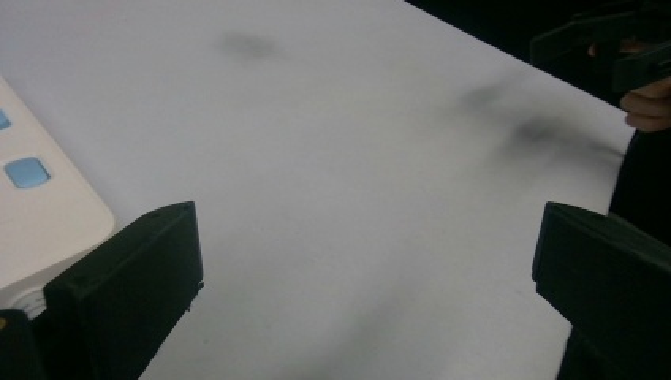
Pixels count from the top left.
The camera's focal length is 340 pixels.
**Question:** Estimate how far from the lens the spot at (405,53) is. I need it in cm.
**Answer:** That's 42.8 centimeters.

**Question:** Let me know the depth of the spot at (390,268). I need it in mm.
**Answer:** About 195 millimeters from the camera.

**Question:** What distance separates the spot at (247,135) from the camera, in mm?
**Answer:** 245 millimeters.

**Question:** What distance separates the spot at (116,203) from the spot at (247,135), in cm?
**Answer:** Around 9.5 centimeters, point to point.

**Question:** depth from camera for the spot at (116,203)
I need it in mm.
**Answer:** 180 millimeters or so.

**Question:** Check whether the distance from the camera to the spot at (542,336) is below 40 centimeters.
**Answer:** yes

